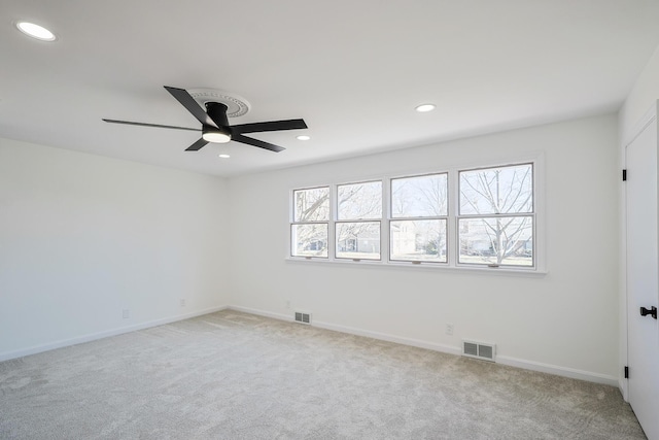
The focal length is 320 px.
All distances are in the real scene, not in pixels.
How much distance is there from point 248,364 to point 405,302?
2008 mm

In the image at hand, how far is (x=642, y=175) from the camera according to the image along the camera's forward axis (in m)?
2.28

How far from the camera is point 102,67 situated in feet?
6.88

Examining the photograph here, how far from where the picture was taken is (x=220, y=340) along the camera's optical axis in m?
4.24

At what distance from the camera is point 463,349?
144 inches

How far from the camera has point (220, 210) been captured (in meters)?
6.09

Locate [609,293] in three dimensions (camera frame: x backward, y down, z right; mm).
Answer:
(-2957, 674, 2577)

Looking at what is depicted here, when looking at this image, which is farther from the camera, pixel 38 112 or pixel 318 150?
pixel 318 150

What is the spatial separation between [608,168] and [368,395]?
9.91 ft

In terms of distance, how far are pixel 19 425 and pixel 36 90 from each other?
8.18 feet

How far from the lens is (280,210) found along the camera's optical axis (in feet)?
17.8

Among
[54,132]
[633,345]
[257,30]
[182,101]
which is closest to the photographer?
[257,30]

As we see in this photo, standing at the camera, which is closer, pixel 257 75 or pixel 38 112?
pixel 257 75

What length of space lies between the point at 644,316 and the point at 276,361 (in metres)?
3.20

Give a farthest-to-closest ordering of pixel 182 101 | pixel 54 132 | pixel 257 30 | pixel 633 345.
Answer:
pixel 54 132
pixel 633 345
pixel 182 101
pixel 257 30

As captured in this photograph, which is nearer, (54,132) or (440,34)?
(440,34)

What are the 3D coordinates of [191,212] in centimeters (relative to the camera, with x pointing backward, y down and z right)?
(-559, -13, -241)

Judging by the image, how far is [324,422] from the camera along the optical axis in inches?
94.3

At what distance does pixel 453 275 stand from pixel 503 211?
900mm

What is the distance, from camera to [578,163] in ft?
10.2

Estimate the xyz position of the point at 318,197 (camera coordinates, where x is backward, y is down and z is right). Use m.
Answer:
(-5.12, -0.36, -0.17)

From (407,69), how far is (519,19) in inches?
26.7

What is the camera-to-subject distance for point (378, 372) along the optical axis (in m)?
3.24
